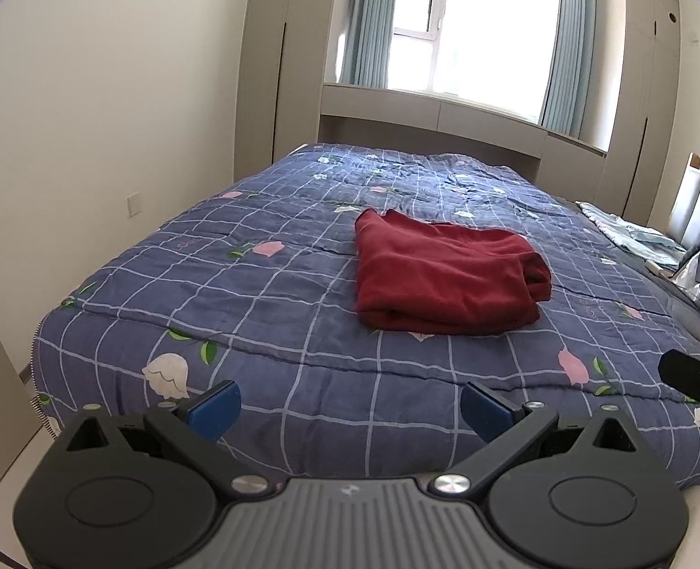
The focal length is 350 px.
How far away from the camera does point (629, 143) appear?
1574mm

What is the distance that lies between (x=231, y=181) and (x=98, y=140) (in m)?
1.179

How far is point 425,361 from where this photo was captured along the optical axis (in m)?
0.302

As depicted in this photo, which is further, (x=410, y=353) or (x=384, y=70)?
(x=384, y=70)

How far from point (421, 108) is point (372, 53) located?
67.4 cm

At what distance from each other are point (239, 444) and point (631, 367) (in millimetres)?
425

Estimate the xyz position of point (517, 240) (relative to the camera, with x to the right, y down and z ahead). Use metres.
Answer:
(0.241, -0.065, 0.454)

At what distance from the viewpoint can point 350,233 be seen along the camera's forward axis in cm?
56.0

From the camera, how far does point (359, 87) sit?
1803 millimetres

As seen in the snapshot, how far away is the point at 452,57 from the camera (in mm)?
2027

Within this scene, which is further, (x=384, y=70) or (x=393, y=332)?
(x=384, y=70)

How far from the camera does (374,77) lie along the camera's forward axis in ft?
6.906

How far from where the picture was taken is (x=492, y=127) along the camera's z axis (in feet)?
5.833

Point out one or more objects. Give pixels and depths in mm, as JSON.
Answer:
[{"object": "folded garment", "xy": [445, 280], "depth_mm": 359}, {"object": "quilt", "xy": [263, 304], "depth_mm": 353}]

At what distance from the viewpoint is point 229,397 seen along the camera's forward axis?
0.418 feet

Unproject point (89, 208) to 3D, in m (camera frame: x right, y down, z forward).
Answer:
(-0.980, -0.300, 1.007)

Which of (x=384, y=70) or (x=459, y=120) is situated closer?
(x=459, y=120)

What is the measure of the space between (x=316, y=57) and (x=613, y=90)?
1954mm
